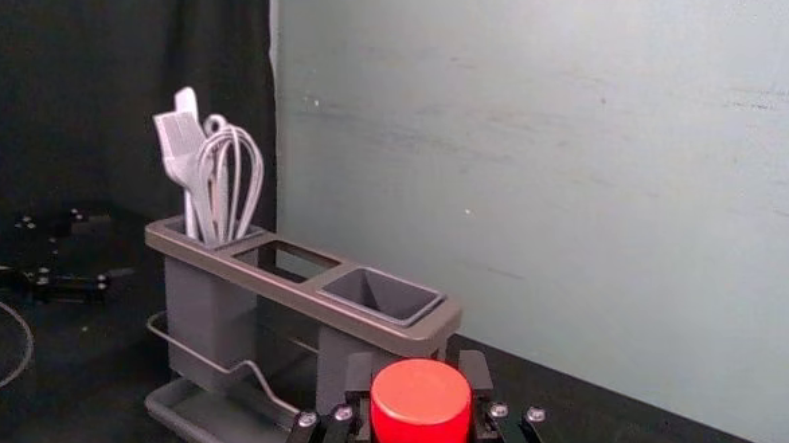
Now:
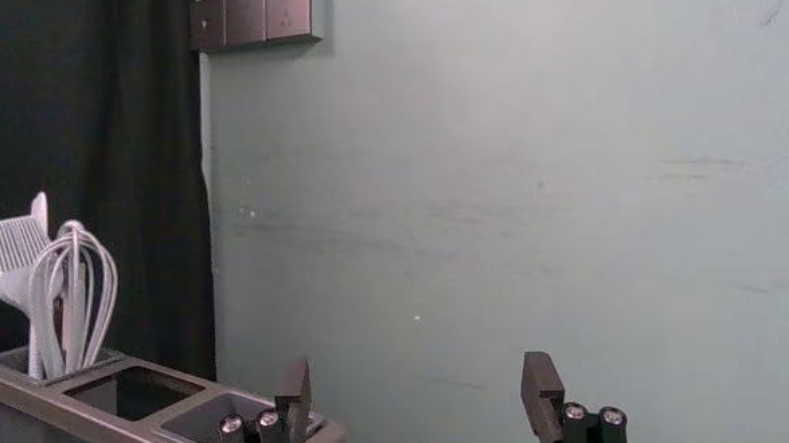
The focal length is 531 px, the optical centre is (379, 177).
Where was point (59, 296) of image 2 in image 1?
[209, 178]
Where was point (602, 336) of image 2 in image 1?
[640, 243]
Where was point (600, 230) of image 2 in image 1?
[654, 148]
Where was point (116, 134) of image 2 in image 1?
[191, 17]
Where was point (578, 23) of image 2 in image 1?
out of view
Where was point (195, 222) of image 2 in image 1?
[262, 107]
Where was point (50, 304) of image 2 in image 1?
[206, 184]
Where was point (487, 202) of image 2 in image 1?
[548, 111]
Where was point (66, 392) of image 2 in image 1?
[234, 256]
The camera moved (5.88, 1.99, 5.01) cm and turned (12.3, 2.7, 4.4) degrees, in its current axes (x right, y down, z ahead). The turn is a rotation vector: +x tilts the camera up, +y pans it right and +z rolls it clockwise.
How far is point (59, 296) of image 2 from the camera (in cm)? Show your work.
Match in image 1: (209, 178)
Lens distortion: small
Without the rotation = (209, 178) rotated by (-12.3, -2.7, -4.4) degrees = (181, 310)
Shift in x = 181 − 59 = 122 px
Pixels from centre = 181 − 379 = -198 px
Depth = (focal length × move right − pixels from centre × move ahead) ÷ shift = (531 × 5.88 − (-198) × 5.01) ÷ 122 = (3122.28 − (-991.98)) ÷ 122 = 4114.26 ÷ 122 = 33.7 cm
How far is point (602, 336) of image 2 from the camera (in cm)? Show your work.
Match in image 1: (640, 243)
Lens distortion: small
Without the rotation = (640, 243) rotated by (-12.3, -2.7, -4.4) degrees = (630, 340)
Shift in x = 630 − 602 = 28 px
Pixels from centre = 630 − 379 = 251 px
Depth = (focal length × move right − pixels from centre × move ahead) ÷ shift = (531 × 5.88 − 251 × 5.01) ÷ 28 = (3122.28 − 1257.51) ÷ 28 = 1864.77 ÷ 28 = 66.6 cm
